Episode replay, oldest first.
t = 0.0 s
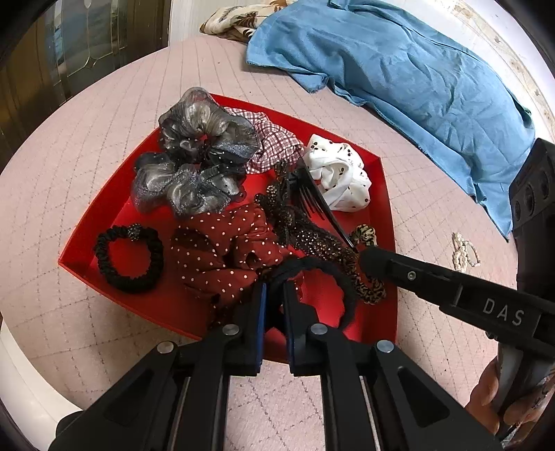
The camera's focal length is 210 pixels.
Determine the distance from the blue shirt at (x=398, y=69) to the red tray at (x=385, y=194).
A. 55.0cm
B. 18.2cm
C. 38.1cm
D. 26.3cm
C
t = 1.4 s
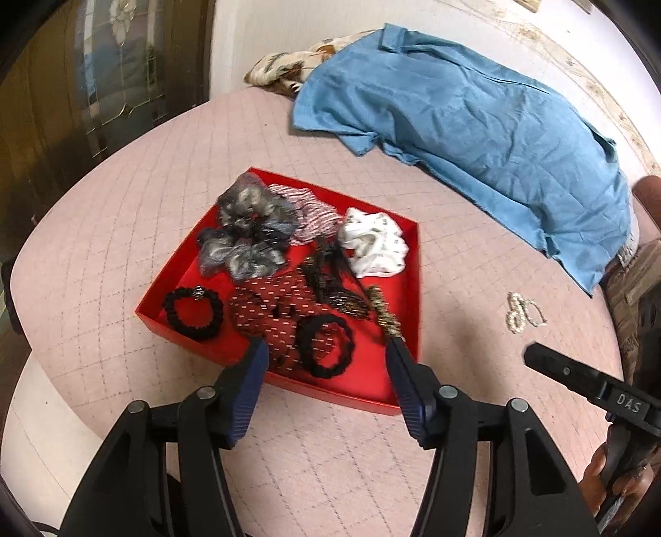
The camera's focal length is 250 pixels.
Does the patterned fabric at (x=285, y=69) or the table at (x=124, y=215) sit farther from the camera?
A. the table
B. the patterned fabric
B
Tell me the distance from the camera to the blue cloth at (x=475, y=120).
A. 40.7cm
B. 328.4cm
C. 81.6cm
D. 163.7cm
A
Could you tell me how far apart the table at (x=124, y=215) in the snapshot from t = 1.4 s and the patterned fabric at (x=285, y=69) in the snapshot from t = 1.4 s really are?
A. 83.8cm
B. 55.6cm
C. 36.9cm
B
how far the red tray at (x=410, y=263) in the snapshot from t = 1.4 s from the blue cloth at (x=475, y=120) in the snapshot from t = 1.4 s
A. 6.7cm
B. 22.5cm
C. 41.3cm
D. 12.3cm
C
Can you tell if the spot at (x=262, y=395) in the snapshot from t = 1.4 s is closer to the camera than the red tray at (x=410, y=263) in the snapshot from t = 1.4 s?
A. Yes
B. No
A
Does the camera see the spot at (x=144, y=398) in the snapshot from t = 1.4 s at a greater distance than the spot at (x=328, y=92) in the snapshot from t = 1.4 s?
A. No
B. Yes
A
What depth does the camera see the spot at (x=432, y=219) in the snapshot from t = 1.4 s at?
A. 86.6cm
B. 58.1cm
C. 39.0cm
C
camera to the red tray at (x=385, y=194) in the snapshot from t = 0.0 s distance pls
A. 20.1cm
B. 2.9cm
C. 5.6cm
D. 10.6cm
A
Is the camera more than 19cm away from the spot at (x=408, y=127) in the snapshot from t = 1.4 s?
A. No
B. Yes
B
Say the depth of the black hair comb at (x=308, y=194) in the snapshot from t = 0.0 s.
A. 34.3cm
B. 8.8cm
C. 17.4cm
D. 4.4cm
C
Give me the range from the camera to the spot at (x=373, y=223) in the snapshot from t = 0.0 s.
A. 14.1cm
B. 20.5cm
B
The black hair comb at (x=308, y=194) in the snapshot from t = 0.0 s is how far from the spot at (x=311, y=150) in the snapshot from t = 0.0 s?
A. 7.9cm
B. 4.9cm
B
